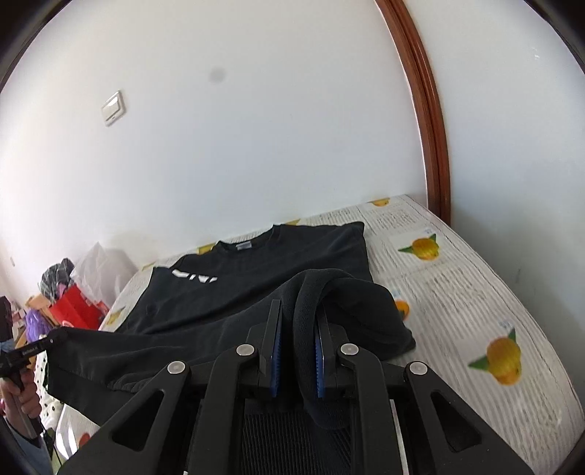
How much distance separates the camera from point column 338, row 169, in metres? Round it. I'd estimate 0.53 m.
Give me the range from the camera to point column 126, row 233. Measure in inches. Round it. It's about 23 in away.
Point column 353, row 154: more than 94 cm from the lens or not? nope
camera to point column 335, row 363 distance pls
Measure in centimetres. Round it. Maybe 7 cm.
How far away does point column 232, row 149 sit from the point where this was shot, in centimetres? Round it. It's 50 cm away.
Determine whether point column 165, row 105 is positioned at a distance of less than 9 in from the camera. nope
